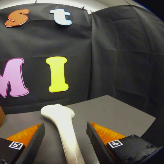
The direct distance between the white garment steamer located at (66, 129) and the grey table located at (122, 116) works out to 210 millimeters.
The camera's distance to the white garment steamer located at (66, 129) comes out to 166 millimeters.
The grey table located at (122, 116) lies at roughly 269 millimeters from the camera.
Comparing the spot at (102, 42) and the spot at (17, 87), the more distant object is the spot at (102, 42).
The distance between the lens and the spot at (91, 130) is 113 millimeters.
